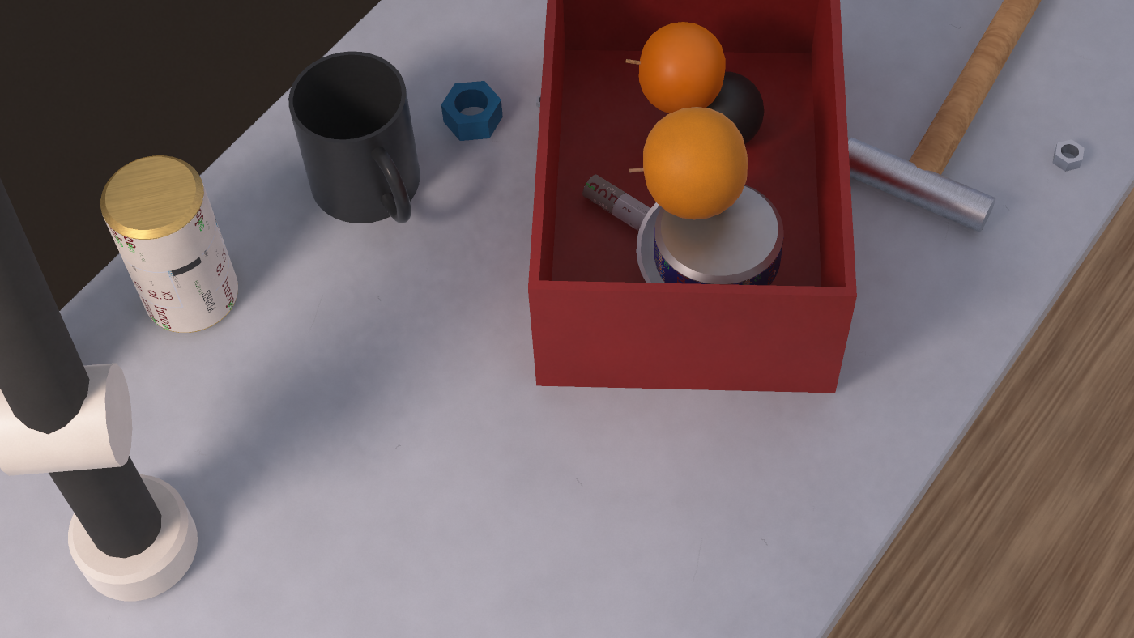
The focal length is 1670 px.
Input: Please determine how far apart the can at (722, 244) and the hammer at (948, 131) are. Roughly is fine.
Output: 219 millimeters
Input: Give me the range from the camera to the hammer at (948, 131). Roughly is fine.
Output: 1193 millimeters
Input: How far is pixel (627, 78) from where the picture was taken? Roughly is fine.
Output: 1256 millimeters
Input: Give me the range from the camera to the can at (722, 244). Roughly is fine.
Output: 1088 millimeters
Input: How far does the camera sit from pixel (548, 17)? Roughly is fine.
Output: 1135 millimeters
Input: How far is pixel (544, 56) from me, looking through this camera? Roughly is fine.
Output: 1117 millimeters
